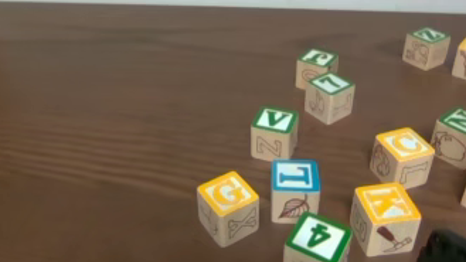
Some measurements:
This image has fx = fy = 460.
Operator: how wide would u say the yellow block @ 227,191 is
Use centimeters.
Robot: 2.9
